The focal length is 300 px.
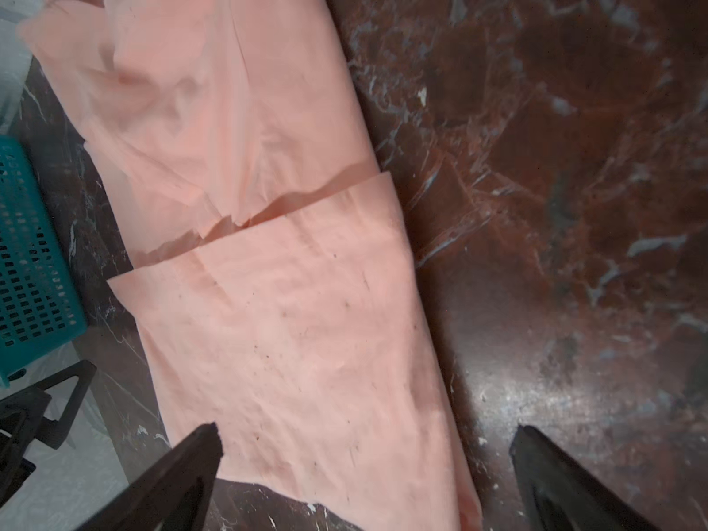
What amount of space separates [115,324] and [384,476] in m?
0.434

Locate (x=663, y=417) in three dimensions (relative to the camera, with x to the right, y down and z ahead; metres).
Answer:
(0.115, 0.052, 0.107)

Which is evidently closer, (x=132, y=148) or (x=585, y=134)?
(x=585, y=134)

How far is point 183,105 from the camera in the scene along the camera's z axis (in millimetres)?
199

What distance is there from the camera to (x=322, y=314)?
0.180m

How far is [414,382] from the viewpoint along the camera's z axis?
141 mm

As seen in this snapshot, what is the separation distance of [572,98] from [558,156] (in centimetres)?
1.8

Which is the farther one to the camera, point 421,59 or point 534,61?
point 421,59

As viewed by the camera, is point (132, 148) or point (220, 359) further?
point (220, 359)

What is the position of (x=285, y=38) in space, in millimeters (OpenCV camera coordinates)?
(-34, -105, 150)

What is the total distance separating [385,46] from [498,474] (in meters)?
0.202

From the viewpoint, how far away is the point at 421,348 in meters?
0.138

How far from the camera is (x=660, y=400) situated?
0.349 feet

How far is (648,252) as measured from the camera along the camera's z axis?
99mm

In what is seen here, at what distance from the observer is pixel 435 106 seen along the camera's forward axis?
127 mm

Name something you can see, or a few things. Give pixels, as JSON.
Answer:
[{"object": "teal basket", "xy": [3, 252]}]

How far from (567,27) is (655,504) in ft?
0.562

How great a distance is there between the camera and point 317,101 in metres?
0.152
